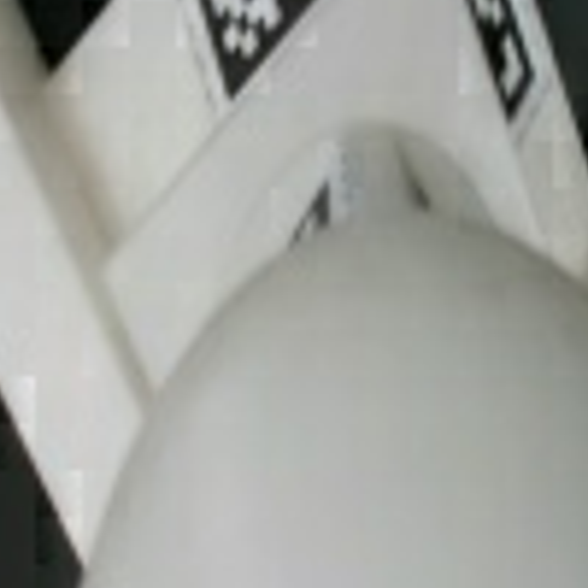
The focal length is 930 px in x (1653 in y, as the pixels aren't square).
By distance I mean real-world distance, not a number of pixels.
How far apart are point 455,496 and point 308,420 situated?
0.036ft

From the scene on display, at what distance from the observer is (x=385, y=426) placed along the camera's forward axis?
0.212 ft

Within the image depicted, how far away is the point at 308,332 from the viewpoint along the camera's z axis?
70 mm

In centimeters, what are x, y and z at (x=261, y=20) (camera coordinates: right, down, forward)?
(-0.6, -2.8, 17.1)

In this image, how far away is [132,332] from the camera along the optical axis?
137 mm

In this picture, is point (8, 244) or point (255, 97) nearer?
point (255, 97)

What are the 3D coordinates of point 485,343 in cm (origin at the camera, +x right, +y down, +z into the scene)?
(1.4, 0.2, 6.7)

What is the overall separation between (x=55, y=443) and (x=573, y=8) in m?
0.11

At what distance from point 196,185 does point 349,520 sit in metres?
0.07

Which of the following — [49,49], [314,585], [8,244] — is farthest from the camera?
[49,49]

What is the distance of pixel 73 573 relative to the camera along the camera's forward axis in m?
0.21

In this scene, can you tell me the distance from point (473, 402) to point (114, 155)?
12.9 cm

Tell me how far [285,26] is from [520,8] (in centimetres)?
4.6

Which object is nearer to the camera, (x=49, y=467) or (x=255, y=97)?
(x=255, y=97)

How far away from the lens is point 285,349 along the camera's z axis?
0.07m

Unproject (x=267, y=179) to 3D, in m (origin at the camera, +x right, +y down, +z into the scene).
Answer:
(-0.004, -0.009, 0.132)

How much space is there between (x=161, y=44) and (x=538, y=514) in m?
0.13

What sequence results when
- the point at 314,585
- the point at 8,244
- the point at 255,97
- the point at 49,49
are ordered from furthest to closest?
the point at 49,49 > the point at 8,244 > the point at 255,97 > the point at 314,585

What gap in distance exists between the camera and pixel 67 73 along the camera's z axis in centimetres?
18.3

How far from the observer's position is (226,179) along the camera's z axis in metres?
0.13

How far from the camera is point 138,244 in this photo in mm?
134

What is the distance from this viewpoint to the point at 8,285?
6.64 inches
